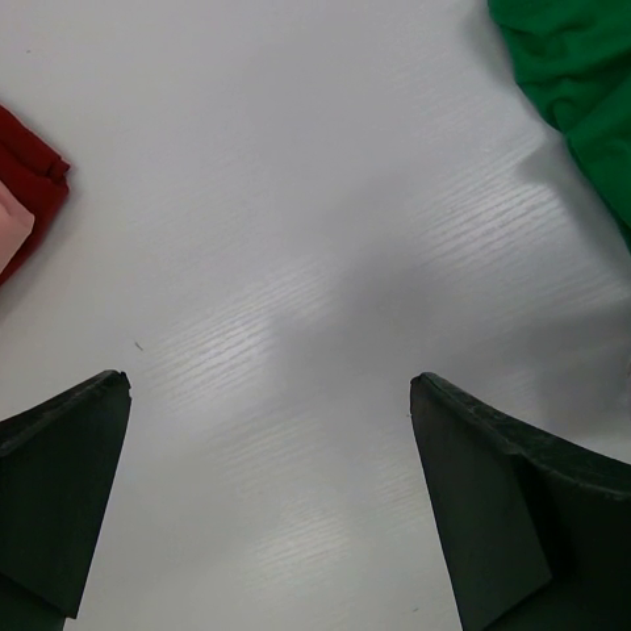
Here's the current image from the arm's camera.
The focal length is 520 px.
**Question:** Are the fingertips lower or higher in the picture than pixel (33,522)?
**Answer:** The fingertips are higher in the picture.

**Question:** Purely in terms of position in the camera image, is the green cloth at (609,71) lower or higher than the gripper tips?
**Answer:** In the camera image, the green cloth at (609,71) appears higher than the gripper tips.

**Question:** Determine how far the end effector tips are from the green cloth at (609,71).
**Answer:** About 25 centimetres from the green cloth at (609,71).

